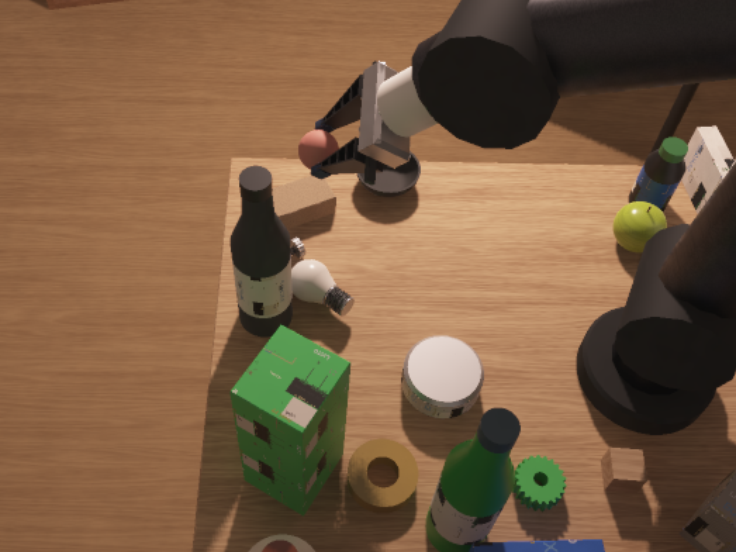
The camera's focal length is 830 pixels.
Camera-wise, the box at (705,165) or the ball at (315,147), which is closer? Answer in a sentence.
Checking the box at (705,165) against the ball at (315,147), the one with less depth is the ball.
distance from camera to the bottle at (473,485), in millimetres? Answer in a sentence.
Measured from the camera, the bottle at (473,485) is 671 mm away.
Give me the depth of the gear at (545,476). Give it in millimetres. Answer in a sentence.
From the lens, the gear at (545,476) is about 832 mm away.
How far are the box at (705,165) and pixel (733,61) from each other, in millimetres? Answer in a sentence.
A string stretched from the box at (705,165) to pixel (733,61) would measure 506 mm.
